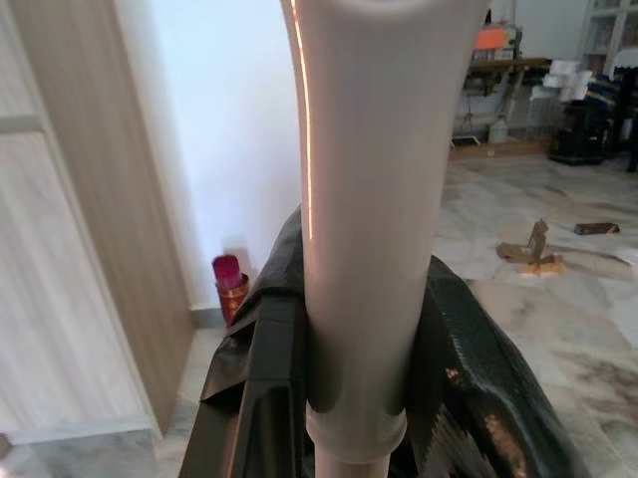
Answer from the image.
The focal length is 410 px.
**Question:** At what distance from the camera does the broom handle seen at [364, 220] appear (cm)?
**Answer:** The depth is 6 cm.

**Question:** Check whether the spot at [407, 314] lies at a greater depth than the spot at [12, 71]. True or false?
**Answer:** false

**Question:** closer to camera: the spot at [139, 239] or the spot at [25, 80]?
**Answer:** The spot at [25, 80] is closer.

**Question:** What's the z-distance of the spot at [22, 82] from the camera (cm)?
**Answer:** Close to 64 cm.

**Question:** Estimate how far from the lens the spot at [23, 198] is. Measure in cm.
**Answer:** Depth: 72 cm.

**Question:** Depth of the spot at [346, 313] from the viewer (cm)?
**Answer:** Approximately 7 cm.

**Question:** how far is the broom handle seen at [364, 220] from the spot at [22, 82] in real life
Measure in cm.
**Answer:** Just about 80 cm.

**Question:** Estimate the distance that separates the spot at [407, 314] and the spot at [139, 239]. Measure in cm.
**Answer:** Somewhere around 105 cm.

